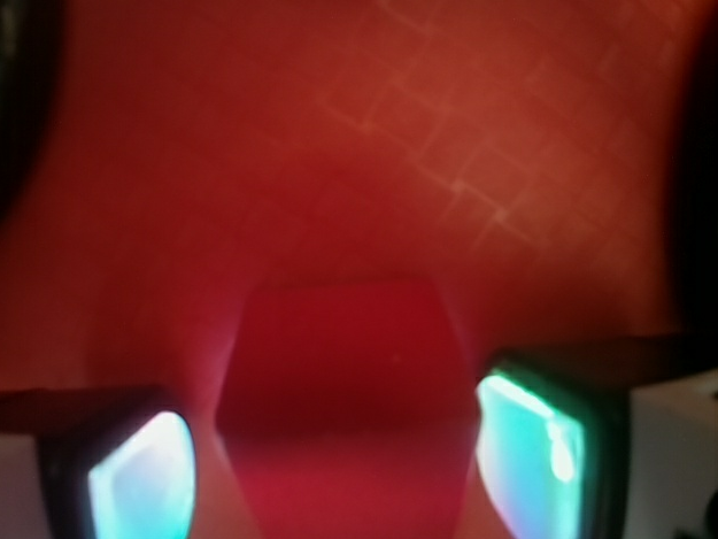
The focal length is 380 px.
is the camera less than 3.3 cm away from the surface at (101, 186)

No.

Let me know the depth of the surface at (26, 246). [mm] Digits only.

64

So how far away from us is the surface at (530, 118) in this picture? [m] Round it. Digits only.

0.06

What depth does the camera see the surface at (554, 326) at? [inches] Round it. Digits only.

3

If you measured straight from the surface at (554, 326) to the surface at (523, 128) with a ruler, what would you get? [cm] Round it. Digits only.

4

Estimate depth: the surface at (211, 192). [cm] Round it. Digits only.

6

